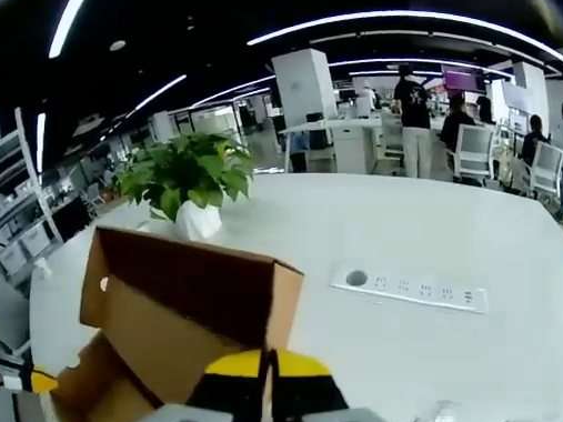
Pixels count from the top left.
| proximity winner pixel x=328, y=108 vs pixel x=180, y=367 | pixel x=180, y=367 |
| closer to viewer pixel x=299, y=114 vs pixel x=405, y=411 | pixel x=405, y=411 |
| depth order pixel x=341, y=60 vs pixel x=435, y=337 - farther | pixel x=341, y=60 |
